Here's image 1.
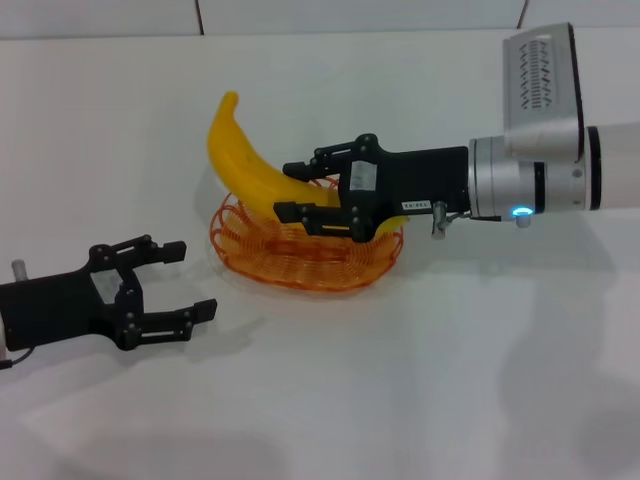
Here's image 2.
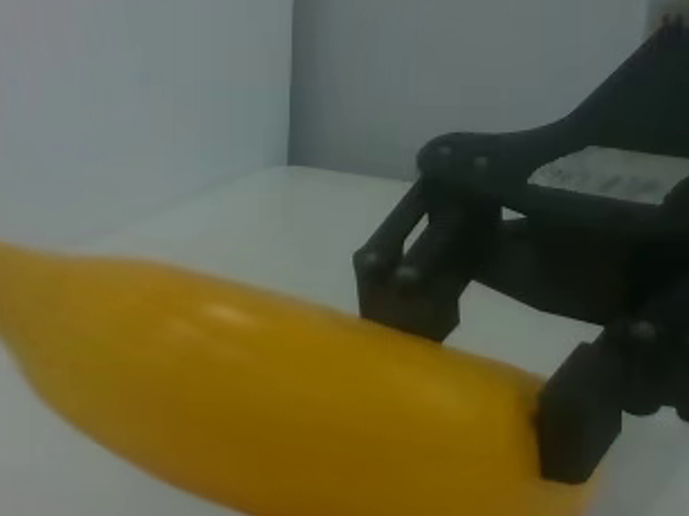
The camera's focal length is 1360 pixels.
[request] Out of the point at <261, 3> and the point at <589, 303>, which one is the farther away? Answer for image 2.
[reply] The point at <261, 3>
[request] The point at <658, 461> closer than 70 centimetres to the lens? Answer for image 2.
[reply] Yes
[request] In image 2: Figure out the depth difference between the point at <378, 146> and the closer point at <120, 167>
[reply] 18.1 centimetres
